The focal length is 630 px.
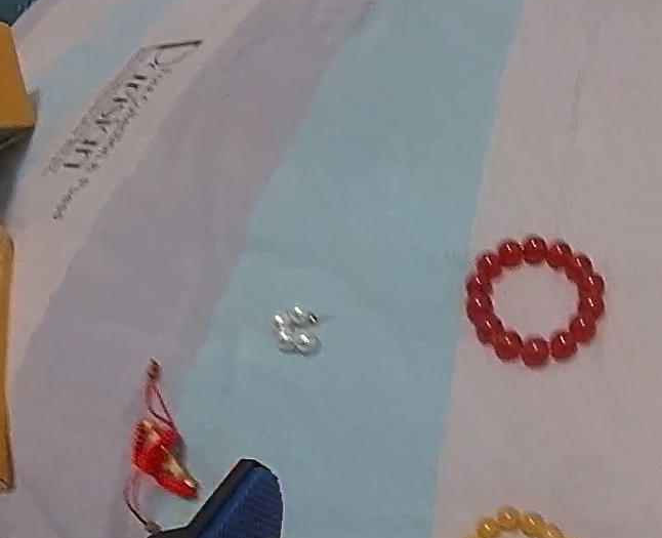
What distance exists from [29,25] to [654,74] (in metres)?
0.938

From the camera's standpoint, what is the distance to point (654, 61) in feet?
1.373

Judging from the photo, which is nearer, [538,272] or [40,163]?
[538,272]

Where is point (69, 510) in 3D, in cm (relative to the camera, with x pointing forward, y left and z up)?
(32.3, 15.9, -12.9)

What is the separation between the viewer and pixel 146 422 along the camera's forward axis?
1.067 ft

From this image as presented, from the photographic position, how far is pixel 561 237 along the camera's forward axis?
0.332 meters

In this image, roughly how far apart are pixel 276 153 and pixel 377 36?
162mm

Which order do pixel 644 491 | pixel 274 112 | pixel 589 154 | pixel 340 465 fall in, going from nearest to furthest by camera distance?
pixel 644 491
pixel 340 465
pixel 589 154
pixel 274 112

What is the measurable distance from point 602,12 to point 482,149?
0.691ft

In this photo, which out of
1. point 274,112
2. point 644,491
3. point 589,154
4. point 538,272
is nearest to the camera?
point 644,491

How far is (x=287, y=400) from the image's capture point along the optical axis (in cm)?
32.3

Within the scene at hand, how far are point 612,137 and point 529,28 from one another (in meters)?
0.165

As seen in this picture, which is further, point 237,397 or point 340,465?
point 237,397

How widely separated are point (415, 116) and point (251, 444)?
0.256 metres

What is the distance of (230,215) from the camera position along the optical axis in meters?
0.429

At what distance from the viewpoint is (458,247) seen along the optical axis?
34.9 centimetres

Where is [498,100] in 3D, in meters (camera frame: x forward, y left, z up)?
(0.431, -0.115, 0.121)

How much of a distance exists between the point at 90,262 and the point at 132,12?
47.1 centimetres

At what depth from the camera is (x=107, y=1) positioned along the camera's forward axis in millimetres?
835

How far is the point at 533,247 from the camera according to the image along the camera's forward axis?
32.5cm

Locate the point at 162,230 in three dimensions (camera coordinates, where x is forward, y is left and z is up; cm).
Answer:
(44.1, 12.2, 2.8)

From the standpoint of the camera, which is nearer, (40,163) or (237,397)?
(237,397)

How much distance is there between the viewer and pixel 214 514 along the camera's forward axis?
0.316 ft
